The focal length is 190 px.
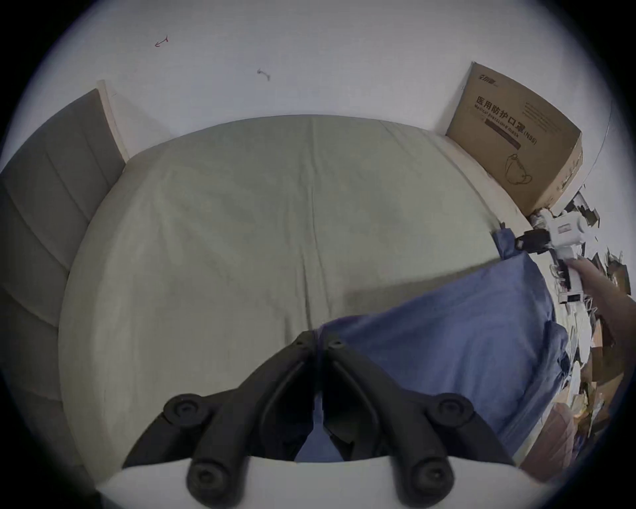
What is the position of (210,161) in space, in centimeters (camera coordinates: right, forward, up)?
(-25.2, 35.9, 22.0)

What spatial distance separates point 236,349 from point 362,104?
84.4 cm

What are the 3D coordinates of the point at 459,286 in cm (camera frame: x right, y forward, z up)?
(20.8, 22.6, -4.6)

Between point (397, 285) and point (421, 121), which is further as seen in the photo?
point (421, 121)

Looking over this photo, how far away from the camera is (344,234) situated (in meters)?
0.27

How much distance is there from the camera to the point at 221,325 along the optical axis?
0.18m

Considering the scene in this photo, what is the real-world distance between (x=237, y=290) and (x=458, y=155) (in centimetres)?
89.8

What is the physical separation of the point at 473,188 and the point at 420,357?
0.54 metres

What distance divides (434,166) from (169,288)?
2.158ft

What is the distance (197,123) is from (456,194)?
84.5 cm

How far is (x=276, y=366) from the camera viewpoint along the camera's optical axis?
0.230ft

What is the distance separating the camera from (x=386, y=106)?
0.59 meters

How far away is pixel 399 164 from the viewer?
40.9cm

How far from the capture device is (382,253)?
0.25m

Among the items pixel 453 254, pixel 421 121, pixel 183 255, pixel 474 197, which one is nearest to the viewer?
pixel 183 255

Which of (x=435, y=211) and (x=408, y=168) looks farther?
(x=408, y=168)

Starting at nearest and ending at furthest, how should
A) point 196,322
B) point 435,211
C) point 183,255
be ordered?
point 196,322 < point 183,255 < point 435,211

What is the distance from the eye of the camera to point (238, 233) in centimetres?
25.2

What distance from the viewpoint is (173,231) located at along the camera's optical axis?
0.25 meters

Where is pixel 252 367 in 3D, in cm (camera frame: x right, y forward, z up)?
(-6.7, 16.4, -11.5)

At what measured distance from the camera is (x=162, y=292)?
0.634ft

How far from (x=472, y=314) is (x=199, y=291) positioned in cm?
37.0
